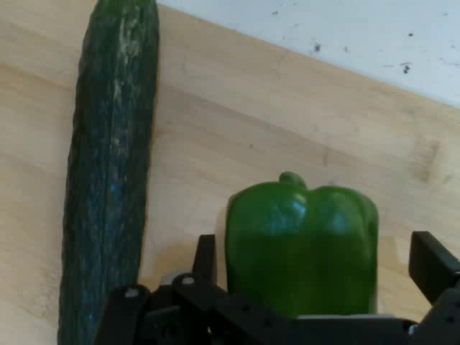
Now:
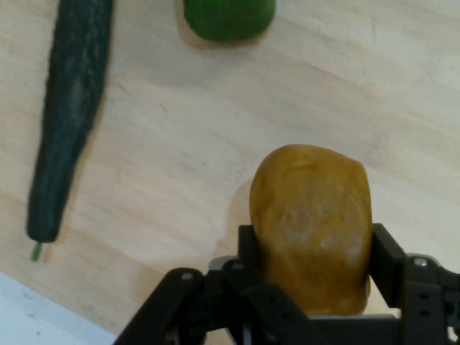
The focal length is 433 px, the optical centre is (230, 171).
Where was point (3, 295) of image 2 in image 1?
out of view
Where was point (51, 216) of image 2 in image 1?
out of view
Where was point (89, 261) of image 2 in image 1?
out of view
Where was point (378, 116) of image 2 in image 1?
out of view
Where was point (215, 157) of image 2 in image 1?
out of view
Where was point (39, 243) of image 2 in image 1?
out of view
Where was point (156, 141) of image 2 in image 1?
out of view
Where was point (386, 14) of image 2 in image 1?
out of view
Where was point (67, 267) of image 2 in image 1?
out of view
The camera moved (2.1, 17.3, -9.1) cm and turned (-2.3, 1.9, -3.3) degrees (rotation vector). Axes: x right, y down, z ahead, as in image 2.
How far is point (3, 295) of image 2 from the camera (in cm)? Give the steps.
In image 1: out of view, so can't triangulate
Depth ≈ 29.4 cm
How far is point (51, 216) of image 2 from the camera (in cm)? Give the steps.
In image 1: out of view, so can't triangulate
Depth ≈ 28.6 cm
